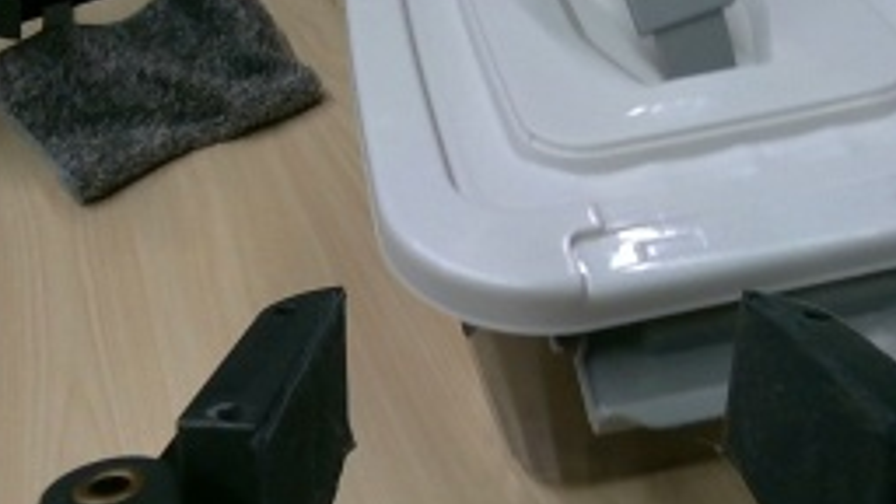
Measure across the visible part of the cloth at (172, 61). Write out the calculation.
Physical size ≈ 14.9 cm
Edge pixels: (18, 129), (272, 19)
Size in pixels = √((272 - 18)² + (129 - 19)²) = 277 px
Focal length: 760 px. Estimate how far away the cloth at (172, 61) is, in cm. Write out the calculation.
Depth = focal length · physical size / size in pixels = 760 · 14.9 / 277 = 40.9 cm
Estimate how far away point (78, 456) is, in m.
0.293
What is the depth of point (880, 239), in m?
0.151
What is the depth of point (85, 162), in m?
0.383
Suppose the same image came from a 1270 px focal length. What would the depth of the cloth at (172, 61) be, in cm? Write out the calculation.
Depth = focal length · physical size / size in pixels = 1270 · 14.9 / 277 = 68.3 cm
